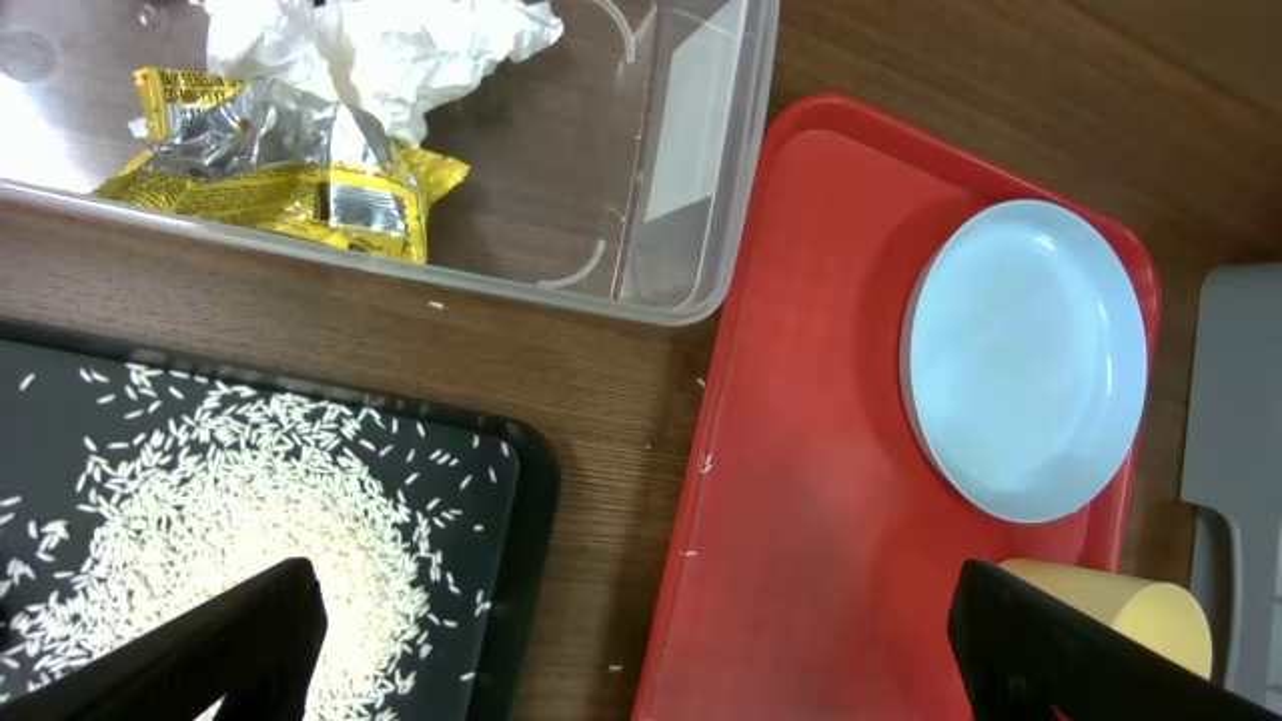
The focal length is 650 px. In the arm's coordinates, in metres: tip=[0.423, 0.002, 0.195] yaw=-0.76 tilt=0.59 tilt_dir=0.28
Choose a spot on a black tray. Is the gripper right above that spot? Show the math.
Black tray: at (43, 453)
Spot straight below the gripper: (492, 456)
Error right in the image ≈ -0.161 m
Error up in the image ≈ 0.004 m
Image right, in the arm's axes = (cos(yaw), sin(yaw)) = (cos(-0.76), sin(-0.76)) = (0.725, -0.689)
Image up, in the arm's axes = (-sin(yaw), cos(yaw)) = (0.689, 0.725)
Move = error right * image right + error up * image up = -0.161 * (0.725, -0.689) + 0.004 * (0.689, 0.725) = (-0.114, 0.114) m
New position = tip + move = (0.423, 0.002) + (-0.114, 0.114) = (0.309, 0.116) m
Distance to move = sqrt((-0.114)^2 + 0.114^2) = 0.161 m
Lined up (within 0.02 m)? 0.161 >= 0.02, so no
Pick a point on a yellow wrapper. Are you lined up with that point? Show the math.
Yellow wrapper: at (277, 199)
Spot straight below the gripper: (492, 456)
Error right in the image ≈ -0.082 m
Error up in the image ≈ 0.098 m
Image right, in the arm's axes = (cos(yaw), sin(yaw)) = (cos(-0.76), sin(-0.76)) = (0.725, -0.689)
Image up, in the arm's axes = (-sin(yaw), cos(yaw)) = (0.689, 0.725)
Move = error right * image right + error up * image up = -0.082 * (0.725, -0.689) + 0.098 * (0.689, 0.725) = (0.008, 0.128) m
New position = tip + move = (0.423, 0.002) + (0.008, 0.128) = (0.431, 0.130) m
Distance to move = sqrt(0.008^2 + 0.128^2) = 0.128 m
Lined up (within 0.02 m)? 0.128 >= 0.02, so no
